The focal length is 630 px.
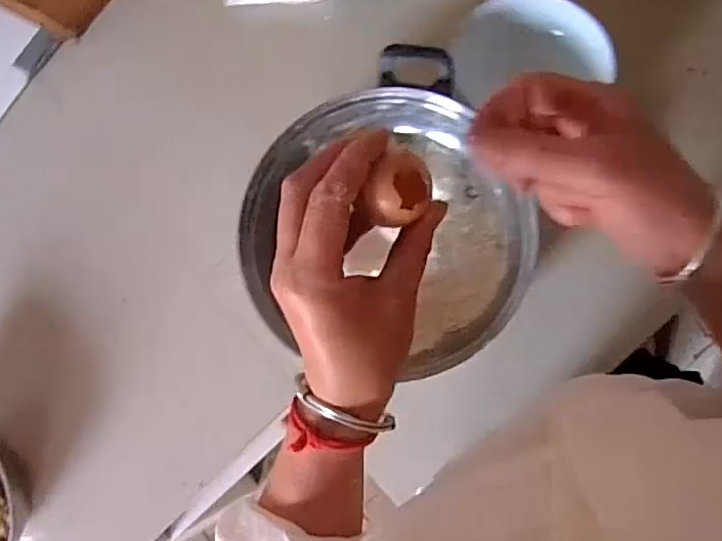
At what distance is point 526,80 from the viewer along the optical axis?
0.300 metres

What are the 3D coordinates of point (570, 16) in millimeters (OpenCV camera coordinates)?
(192, -247, 537)

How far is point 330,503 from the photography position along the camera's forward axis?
341 mm

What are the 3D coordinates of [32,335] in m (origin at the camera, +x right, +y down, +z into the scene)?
(-0.447, 0.072, 0.774)

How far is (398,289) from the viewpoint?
316 millimetres

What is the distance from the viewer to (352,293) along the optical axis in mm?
306

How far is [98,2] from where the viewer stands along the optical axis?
74.0cm

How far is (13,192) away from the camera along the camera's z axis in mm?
790

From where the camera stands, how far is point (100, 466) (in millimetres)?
739

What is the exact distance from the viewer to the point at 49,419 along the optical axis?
0.763 m

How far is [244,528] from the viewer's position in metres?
0.348
